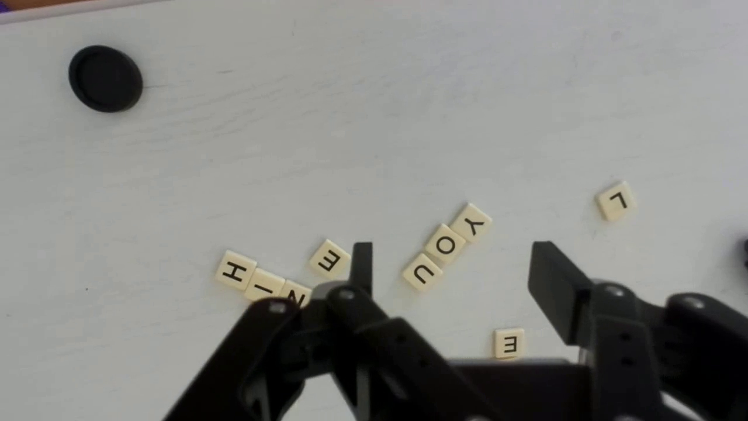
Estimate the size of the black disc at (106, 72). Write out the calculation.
Actual span ≈ 3.1 cm
Edge pixels: (106, 46), (106, 112)
Span in the image = 112 − 46 = 66 px
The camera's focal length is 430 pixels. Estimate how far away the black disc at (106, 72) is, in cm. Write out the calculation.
Distance = focal length × actual span / span in the image = 430 × 3.1 / 66 = 20.2 cm
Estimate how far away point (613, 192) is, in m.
0.255
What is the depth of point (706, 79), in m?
0.246
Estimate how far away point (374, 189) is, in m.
0.242
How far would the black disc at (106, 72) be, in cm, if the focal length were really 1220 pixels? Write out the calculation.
Distance = focal length × actual span / span in the image = 1220 × 3.1 / 66 = 57.3 cm
